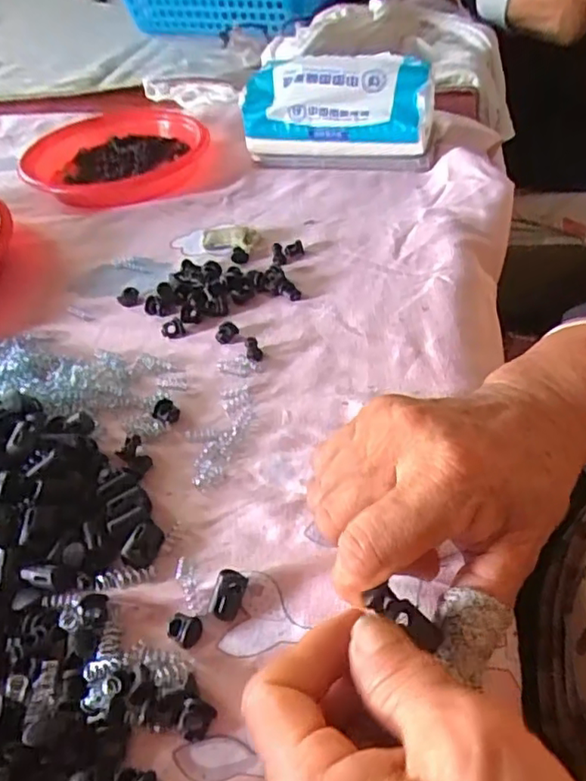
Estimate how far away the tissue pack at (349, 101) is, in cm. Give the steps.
Edges: (239, 108), (434, 103)
Real size ≈ 17.3 cm
Size in the image = √((434 - 239)² + (108 - 103)²) = 195 px
Focal length ≈ 590 px
Depth = focal length × real size / size in the image = 590 × 17.3 / 195 = 52.3 cm
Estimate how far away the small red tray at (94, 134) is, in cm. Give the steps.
Edges: (21, 176), (210, 138)
Real size ≈ 18.5 cm
Size in the image = √((210 - 21)² + (176 - 138)²) = 193 px
Depth = focal length × real size / size in the image = 590 × 18.5 / 193 = 56.6 cm
